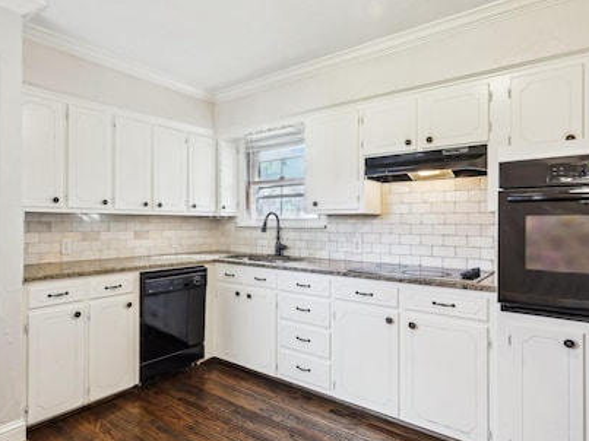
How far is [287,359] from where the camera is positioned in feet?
10.0

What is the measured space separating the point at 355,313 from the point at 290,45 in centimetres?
202

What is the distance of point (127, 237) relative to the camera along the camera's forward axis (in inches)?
135

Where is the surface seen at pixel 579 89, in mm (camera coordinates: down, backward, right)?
(-717, -2249, 1542)

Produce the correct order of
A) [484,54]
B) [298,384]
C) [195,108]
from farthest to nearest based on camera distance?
1. [195,108]
2. [298,384]
3. [484,54]

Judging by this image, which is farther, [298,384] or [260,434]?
[298,384]

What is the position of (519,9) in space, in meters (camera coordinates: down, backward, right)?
(-1.24, -2.38, 1.30)

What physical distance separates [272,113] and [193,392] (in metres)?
2.45

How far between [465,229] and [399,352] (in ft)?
3.30

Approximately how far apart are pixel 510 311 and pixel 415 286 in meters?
0.51

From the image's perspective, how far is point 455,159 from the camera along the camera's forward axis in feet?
8.56

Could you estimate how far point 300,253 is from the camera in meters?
3.73

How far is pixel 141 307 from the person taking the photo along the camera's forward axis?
2879mm

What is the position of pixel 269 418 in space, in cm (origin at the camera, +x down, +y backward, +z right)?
(132, -260, -18)

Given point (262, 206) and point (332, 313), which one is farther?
point (262, 206)

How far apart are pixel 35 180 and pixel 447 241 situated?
9.65 feet

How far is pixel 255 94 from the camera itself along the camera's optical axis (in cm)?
371

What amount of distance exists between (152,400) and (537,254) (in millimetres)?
2613

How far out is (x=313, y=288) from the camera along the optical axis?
2.92 metres

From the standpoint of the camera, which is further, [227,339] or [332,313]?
[227,339]

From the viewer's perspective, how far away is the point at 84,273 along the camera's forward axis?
2519 millimetres

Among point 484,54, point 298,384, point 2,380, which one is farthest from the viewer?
point 298,384

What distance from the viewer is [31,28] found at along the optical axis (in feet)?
8.28
